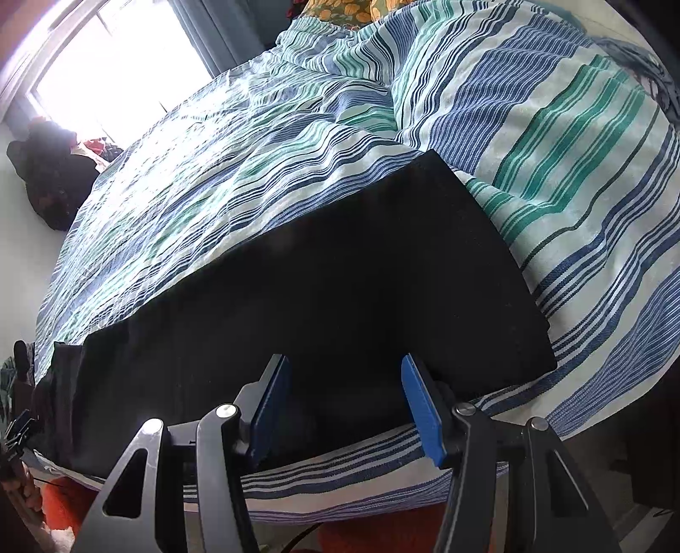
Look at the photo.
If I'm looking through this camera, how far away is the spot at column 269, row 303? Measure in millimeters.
Maybe 154 millimeters.
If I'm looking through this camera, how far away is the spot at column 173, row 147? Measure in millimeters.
Maybe 614 millimeters.
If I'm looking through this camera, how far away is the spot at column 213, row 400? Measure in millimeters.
Maybe 145 millimeters.
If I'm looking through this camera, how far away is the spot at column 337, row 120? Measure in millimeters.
Maybe 283 millimeters.
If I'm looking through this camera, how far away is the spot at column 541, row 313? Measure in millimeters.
Maybe 98 millimeters.
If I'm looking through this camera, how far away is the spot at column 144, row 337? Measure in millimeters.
Maybe 186 millimeters.
